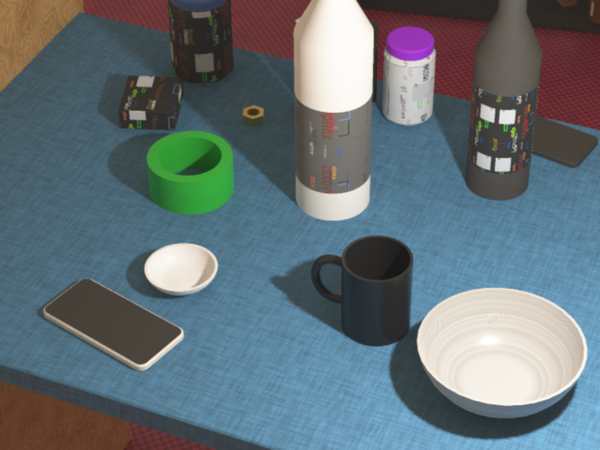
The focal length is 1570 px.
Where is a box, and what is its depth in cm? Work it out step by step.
Pixel: (151, 103)
Edges: (121, 101), (181, 104)
Apparent size = sqrt((181 - 121)**2 + (104 - 101)**2) = 60 px
True size ~ 7.6 cm
Distance = focal length * true size / apparent size = 1570 * 7.6 / 60 = 198.9 cm
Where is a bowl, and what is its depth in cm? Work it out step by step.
Pixel: (501, 352)
Edges: (418, 353), (586, 353)
Apparent size = 586 - 418 = 168 px
True size ~ 16.9 cm
Distance = focal length * true size / apparent size = 1570 * 16.9 / 168 = 157.9 cm
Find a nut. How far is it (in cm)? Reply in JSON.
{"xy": [253, 116], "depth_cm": 197.5}
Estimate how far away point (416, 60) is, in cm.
191.4
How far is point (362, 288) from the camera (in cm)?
162.3
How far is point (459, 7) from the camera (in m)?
3.835
